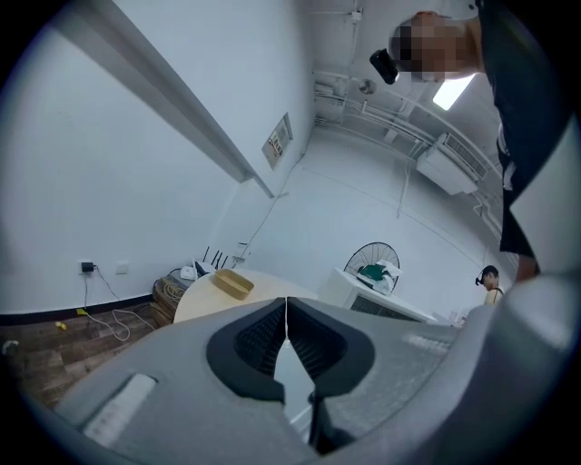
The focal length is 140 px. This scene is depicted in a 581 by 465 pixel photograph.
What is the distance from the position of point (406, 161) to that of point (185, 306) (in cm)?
305.3

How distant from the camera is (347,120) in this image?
1879mm

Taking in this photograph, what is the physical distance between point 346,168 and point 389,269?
1954 millimetres

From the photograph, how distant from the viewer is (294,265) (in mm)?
1878

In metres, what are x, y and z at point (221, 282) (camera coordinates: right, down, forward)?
(-0.252, 0.205, 0.489)

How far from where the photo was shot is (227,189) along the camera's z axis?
1268mm

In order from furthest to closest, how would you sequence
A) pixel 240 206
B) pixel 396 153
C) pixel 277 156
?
1. pixel 396 153
2. pixel 277 156
3. pixel 240 206

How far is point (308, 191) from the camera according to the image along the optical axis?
6.541 ft

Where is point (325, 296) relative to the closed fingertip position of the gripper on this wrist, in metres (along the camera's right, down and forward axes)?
(0.152, 0.218, 0.411)

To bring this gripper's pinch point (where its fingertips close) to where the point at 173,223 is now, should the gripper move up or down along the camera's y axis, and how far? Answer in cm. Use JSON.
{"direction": "up", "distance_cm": 10.5}

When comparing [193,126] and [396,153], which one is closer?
[193,126]

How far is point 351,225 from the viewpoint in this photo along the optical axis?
1814 mm

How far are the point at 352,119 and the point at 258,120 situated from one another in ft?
6.235

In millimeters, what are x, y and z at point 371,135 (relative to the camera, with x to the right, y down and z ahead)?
(1448, -1615, 1838)

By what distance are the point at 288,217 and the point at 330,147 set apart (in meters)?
1.389

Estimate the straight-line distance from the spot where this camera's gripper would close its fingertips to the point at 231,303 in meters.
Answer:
0.443

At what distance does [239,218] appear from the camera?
1.508m

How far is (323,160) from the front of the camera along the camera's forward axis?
2.019 m

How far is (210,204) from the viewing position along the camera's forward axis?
1.150 metres

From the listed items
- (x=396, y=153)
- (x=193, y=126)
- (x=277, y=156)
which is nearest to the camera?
(x=193, y=126)

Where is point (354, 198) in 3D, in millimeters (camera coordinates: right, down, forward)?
(993, -471, 1860)

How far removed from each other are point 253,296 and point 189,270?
836 millimetres

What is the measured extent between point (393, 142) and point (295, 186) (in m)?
1.909

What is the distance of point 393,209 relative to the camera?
172.8cm

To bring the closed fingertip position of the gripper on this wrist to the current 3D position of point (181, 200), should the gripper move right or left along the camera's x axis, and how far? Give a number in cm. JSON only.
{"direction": "left", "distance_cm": 79.0}

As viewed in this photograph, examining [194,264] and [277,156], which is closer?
[194,264]
